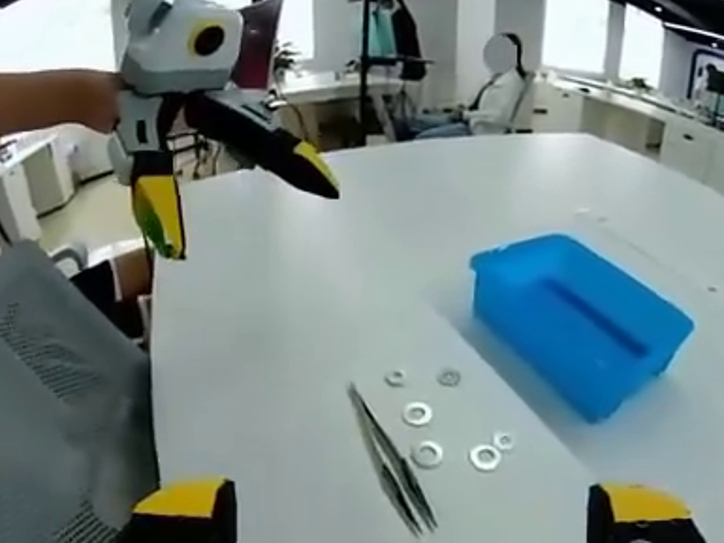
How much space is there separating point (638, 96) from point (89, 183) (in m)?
6.068

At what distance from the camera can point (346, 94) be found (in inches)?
82.45

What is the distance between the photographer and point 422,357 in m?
0.299

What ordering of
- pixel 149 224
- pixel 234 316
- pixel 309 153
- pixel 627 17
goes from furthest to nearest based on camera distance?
pixel 627 17
pixel 234 316
pixel 309 153
pixel 149 224

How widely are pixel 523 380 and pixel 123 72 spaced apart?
362mm

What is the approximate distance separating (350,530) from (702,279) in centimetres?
49.9

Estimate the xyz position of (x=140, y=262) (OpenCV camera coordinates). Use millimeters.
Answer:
(-571, -35, 905)

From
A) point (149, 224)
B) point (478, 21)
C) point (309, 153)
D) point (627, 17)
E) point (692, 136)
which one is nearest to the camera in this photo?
point (149, 224)

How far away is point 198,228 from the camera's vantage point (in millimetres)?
533

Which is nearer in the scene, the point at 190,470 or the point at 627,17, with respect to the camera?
the point at 190,470

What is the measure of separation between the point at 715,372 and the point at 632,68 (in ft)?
20.405

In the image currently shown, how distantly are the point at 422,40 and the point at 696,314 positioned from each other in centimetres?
436.1

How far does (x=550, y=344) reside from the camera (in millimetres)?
257

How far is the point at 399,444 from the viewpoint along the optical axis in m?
0.234

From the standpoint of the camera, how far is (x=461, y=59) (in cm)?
378.1

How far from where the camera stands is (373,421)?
0.251 meters

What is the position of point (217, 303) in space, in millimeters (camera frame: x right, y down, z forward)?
(-145, 29, 376)

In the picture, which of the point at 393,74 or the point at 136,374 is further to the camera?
the point at 393,74

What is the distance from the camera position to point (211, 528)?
0.083m

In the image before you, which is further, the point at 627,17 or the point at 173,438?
the point at 627,17

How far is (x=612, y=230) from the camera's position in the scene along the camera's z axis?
0.480 meters

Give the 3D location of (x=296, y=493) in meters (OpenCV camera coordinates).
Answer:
(-0.043, 0.130, 0.208)

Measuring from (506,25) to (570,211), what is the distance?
3845mm
